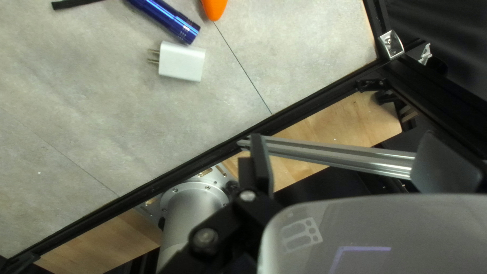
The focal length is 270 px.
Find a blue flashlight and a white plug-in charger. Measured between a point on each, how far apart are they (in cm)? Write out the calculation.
Blue flashlight: at (180, 24), depth ≈ 30.6 cm
White plug-in charger: at (181, 58), depth ≈ 34.3 cm
Difference in the image plane ≈ 2.8 cm
Depth difference = 34.3 - 30.6 = 3.7 cm
Distance = sqrt(difference in the image plane^2 + depth difference^2) = sqrt(2.8^2 + 3.7^2) = 4.6 cm
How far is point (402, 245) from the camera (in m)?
0.068
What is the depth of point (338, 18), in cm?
33.6
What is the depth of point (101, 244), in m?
0.545
